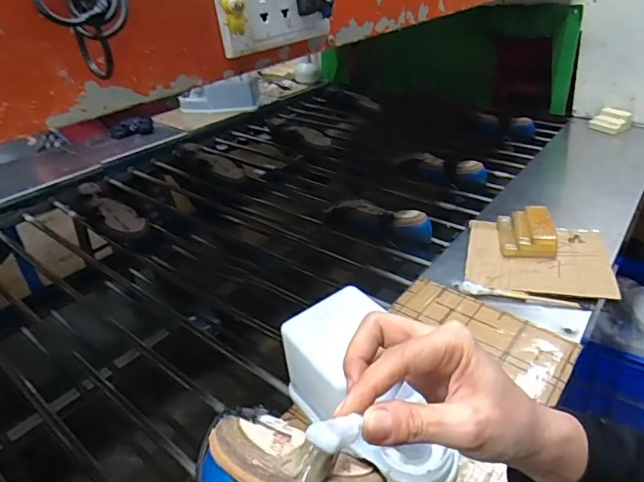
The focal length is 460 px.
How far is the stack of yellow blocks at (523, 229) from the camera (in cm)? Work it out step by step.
Edges: (497, 232), (557, 232)
Actual size ≈ 9.9 cm
Size in pixels = 557 - 497 = 60 px
Depth = focal length × actual size / size in pixels = 460 × 9.9 / 60 = 75.9 cm
